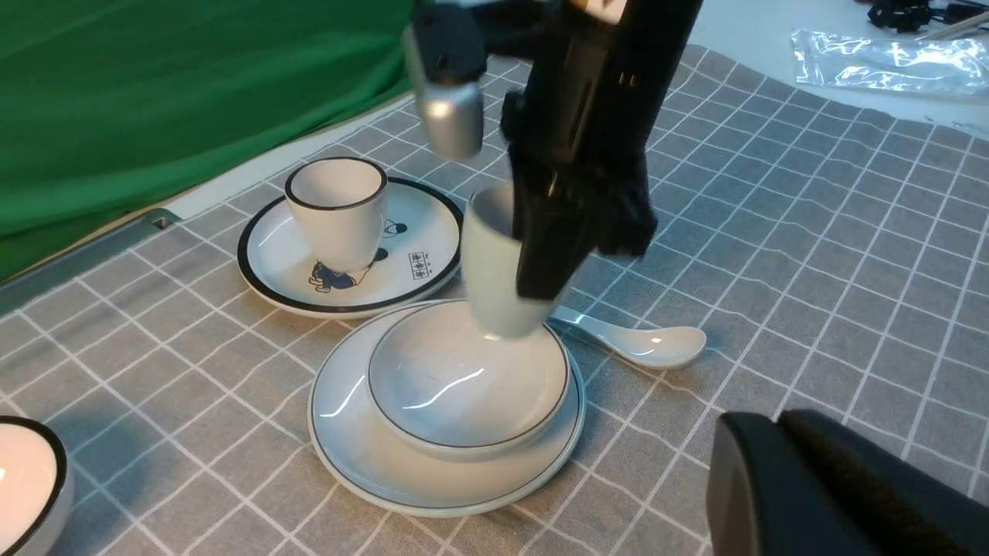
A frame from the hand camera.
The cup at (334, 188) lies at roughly fifty-six centimetres from the camera.
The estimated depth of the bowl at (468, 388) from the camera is forty-eight centimetres.
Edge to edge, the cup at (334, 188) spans seven centimetres.
